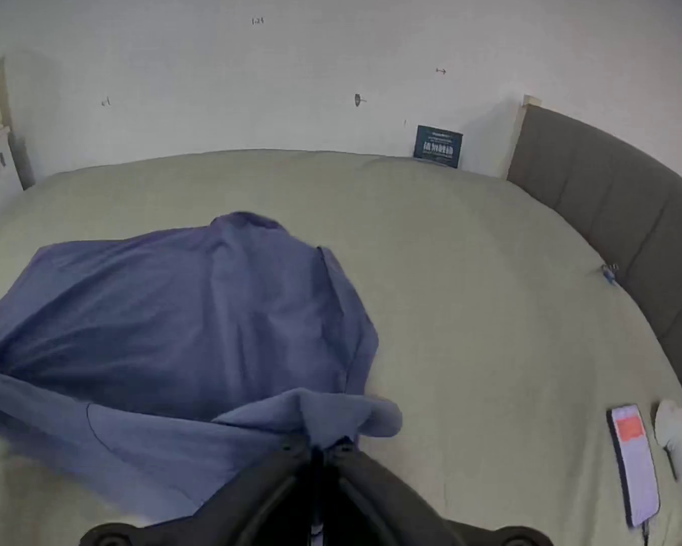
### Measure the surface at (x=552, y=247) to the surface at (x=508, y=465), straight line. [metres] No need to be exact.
About 0.48 metres, straight-line.

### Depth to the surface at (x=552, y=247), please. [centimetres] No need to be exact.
It's roughly 50 centimetres from the lens.

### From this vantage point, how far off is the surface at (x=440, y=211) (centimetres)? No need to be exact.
I'd say 57 centimetres.

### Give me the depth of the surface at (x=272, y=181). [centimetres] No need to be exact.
64 centimetres from the camera.

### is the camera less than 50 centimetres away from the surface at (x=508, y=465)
yep

